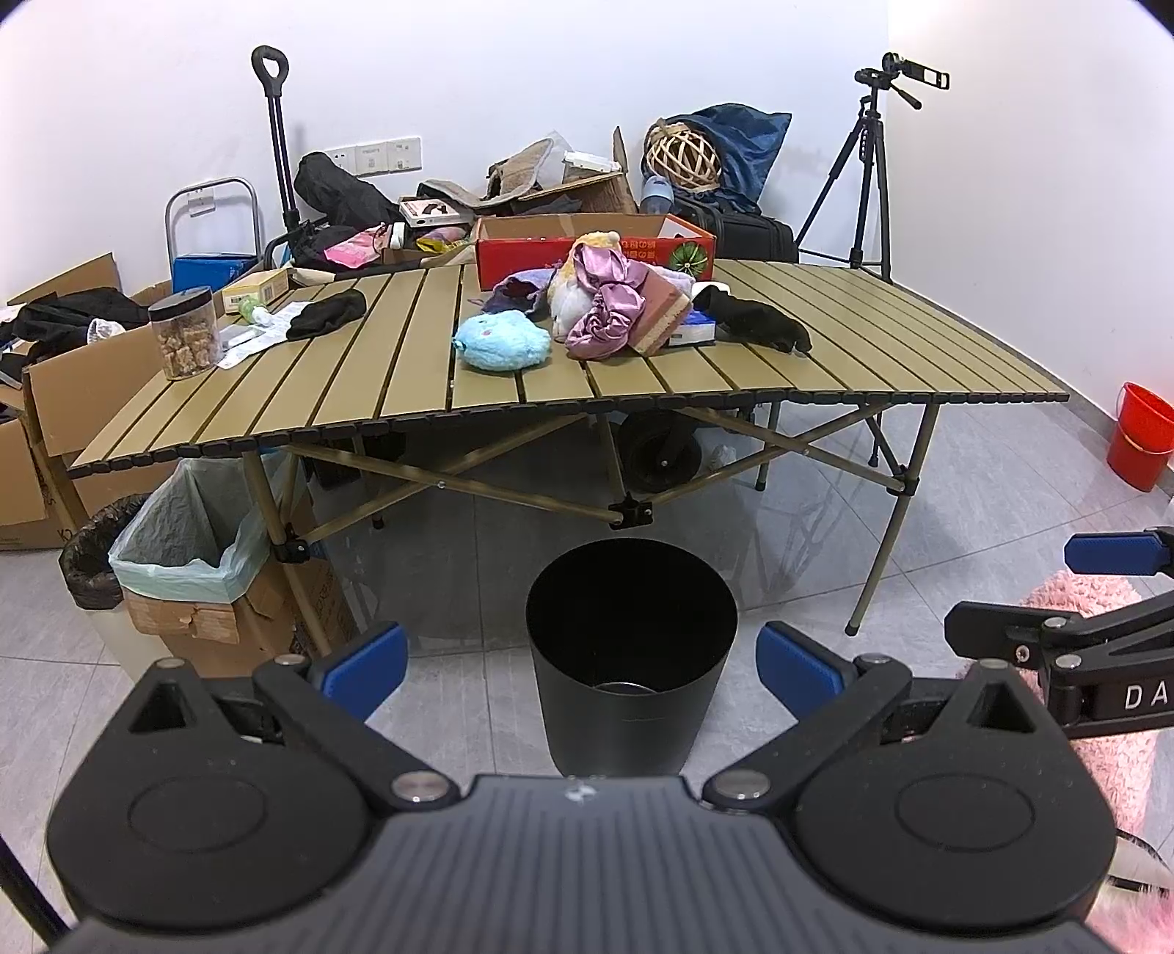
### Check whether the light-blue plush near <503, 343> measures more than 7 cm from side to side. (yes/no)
yes

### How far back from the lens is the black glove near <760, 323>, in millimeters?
The camera is 520 mm from the black glove near <760, 323>.

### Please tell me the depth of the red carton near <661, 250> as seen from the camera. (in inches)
Roughly 27.3 in from the viewpoint.

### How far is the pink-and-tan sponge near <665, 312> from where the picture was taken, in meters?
That's 0.481 m.

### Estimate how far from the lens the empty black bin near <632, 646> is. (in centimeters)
That's 71.7 cm.

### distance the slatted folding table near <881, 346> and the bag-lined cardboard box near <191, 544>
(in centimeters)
I'd say 96.3 cm.

